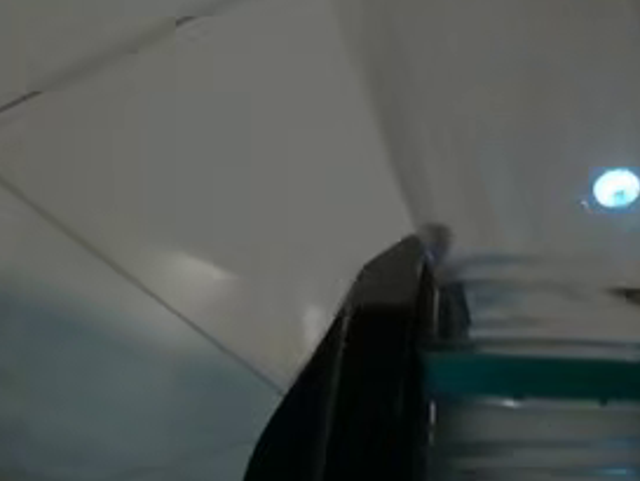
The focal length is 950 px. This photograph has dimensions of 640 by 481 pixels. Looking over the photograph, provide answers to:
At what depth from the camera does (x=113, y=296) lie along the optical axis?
1099mm

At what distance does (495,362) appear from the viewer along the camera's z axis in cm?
8.4

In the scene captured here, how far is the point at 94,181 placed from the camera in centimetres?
95.6

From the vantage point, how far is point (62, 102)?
89.2 centimetres
